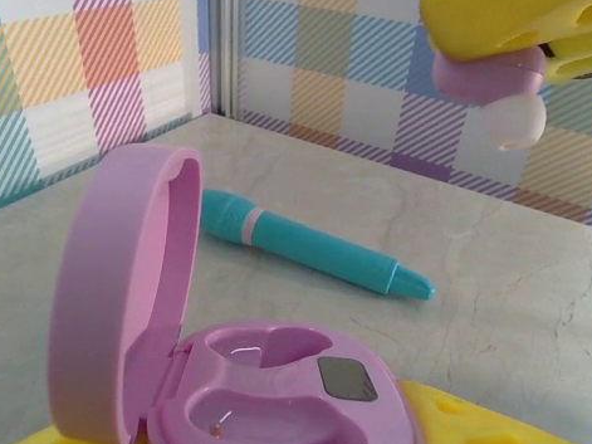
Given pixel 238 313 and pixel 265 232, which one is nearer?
pixel 238 313

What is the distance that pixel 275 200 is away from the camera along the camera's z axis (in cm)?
55.8

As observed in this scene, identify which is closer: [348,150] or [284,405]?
[284,405]

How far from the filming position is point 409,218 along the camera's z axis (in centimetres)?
54.7

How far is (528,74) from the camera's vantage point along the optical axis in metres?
0.10

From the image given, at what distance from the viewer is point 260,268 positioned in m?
0.45

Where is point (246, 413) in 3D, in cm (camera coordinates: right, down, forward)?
(-0.7, 2.8, 7.0)

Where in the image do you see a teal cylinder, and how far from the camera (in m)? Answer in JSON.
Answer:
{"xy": [314, 243], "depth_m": 0.439}

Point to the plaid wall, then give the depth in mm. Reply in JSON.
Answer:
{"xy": [13, 54], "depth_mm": 501}

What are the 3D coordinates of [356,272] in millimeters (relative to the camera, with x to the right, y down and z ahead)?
(52, 43, 427)

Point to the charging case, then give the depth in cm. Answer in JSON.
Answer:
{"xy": [277, 413], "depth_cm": 7.1}

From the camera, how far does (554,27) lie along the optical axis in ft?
0.28

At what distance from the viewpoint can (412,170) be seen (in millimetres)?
726

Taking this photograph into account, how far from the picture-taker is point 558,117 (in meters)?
0.60

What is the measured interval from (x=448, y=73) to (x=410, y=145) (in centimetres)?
63.0

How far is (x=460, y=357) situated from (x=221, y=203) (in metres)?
0.25

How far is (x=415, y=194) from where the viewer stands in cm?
59.4

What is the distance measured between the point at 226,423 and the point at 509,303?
42.1cm

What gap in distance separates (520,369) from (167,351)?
35.6 centimetres
